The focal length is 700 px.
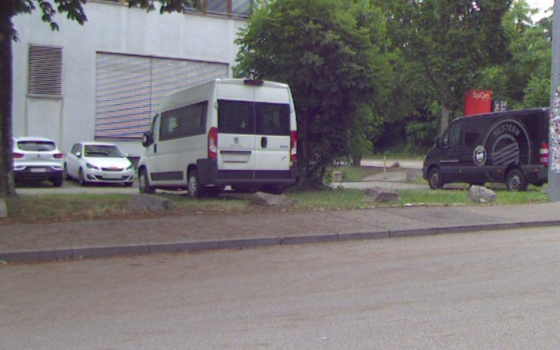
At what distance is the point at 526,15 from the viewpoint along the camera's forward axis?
62.6 m

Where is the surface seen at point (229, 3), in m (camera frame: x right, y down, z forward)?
(-2.24, -7.51, 31.78)

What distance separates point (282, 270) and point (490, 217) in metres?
5.83

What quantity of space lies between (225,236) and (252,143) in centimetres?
465

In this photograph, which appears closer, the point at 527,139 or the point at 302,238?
the point at 302,238

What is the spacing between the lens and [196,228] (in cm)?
1096

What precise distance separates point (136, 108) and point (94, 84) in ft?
6.30

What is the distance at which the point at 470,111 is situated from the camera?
96.7ft

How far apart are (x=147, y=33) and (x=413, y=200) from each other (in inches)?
718

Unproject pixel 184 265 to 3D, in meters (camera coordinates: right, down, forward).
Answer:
(-1.15, 1.04, 8.63)

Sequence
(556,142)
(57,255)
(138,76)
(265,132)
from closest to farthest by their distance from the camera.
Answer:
1. (57,255)
2. (265,132)
3. (556,142)
4. (138,76)

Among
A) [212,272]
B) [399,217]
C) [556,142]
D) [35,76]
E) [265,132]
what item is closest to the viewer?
[212,272]

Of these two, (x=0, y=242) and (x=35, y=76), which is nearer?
(x=0, y=242)

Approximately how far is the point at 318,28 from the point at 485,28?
528 inches

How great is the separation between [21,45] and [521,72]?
155 ft

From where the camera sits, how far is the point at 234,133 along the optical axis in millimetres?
14418

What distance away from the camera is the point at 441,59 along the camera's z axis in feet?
88.1

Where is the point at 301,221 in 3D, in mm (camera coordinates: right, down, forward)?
(373, 758, 11786)

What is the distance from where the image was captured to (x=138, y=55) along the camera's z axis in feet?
97.7

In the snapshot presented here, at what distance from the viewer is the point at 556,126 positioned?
16.8 meters

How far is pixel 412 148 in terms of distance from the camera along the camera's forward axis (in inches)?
2579

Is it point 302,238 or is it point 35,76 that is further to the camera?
point 35,76

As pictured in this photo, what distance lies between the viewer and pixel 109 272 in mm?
8264
